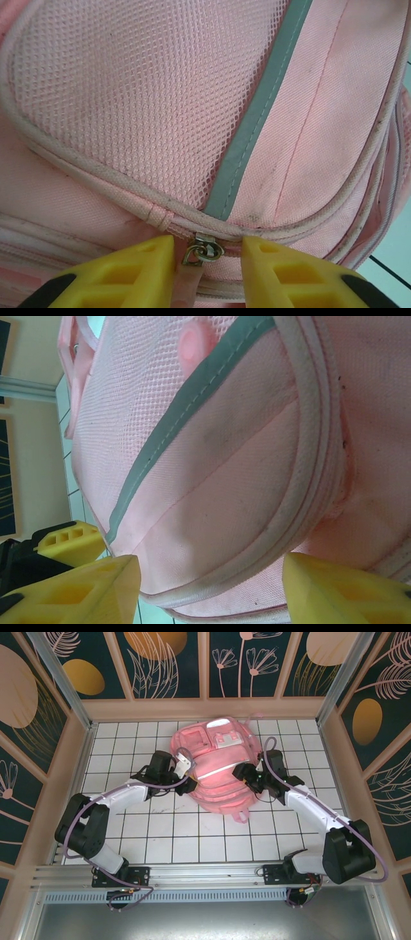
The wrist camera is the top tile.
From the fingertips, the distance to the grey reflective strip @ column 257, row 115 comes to 2.1 inches.
